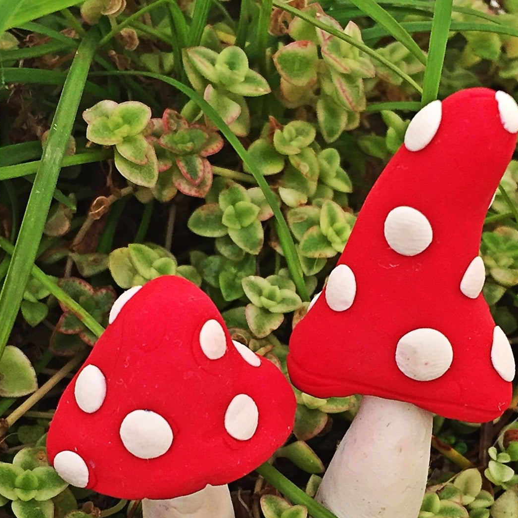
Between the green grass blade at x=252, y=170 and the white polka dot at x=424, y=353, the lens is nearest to the white polka dot.
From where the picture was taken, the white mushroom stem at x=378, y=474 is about 18 centimetres away.
